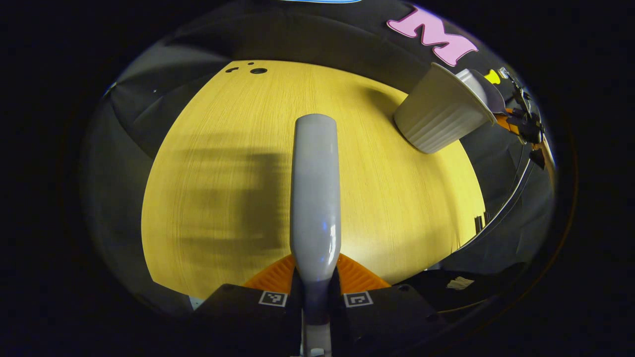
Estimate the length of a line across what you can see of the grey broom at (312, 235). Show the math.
Actual size ≈ 3.3 cm
Endpoints: (290, 235), (341, 235)
Size in pixels = 341 - 290 = 51 px
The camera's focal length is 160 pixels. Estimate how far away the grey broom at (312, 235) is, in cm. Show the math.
Distance from the camera = focal length × actual size / size in pixels = 160 × 3.3 / 51 = 10.4 cm
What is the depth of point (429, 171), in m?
0.30
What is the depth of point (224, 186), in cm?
17.8
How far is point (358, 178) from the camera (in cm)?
23.7
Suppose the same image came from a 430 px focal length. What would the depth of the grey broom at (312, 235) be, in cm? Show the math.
Distance from the camera = focal length × actual size / size in pixels = 430 × 3.3 / 51 = 27.8 cm
